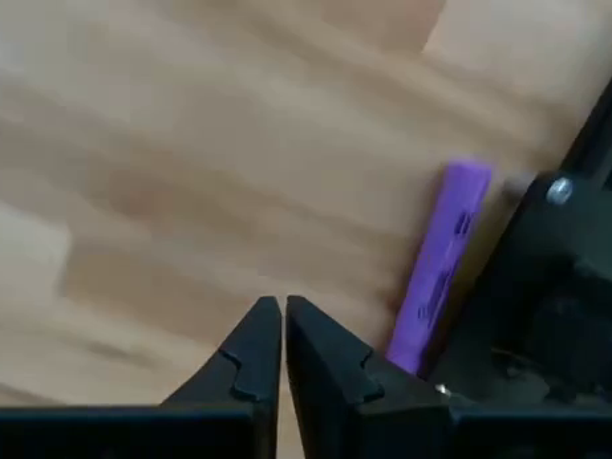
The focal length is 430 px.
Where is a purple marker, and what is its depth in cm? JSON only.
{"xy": [438, 263], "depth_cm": 20.4}
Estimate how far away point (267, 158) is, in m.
0.197
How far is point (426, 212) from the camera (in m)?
0.211
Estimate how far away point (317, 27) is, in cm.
18.5
